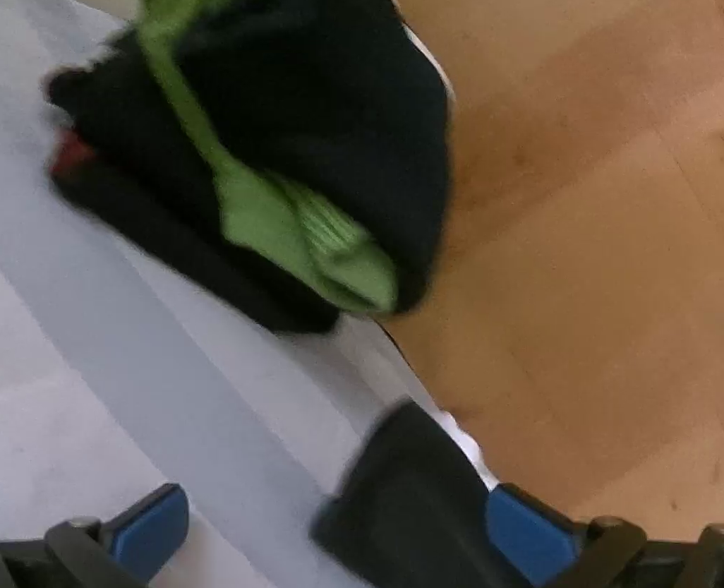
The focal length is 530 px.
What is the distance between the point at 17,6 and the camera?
230mm

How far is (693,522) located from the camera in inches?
17.68

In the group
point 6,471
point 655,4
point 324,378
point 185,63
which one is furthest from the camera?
point 655,4

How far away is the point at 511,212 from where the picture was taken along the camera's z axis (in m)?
0.40

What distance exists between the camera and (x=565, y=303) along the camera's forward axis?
417 mm

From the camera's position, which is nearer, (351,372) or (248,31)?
(248,31)

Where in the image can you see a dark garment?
[402, 519]

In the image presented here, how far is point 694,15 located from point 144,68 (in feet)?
1.33

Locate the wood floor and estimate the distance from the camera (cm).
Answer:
[649,202], 38.1 cm

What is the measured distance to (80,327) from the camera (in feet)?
0.51

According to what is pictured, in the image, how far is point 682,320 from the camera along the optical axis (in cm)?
40.2

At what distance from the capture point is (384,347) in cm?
40.5

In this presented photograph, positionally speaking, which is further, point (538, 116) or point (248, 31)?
point (538, 116)

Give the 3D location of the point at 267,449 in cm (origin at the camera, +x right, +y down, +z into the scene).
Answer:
(-3.7, 6.1, 20.0)

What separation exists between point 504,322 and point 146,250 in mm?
305

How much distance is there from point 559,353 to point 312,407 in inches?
10.39

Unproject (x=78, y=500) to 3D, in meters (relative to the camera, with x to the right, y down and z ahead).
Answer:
(-0.075, 0.053, 0.117)

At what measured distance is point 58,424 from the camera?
0.414 feet

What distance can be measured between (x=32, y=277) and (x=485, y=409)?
38.8cm
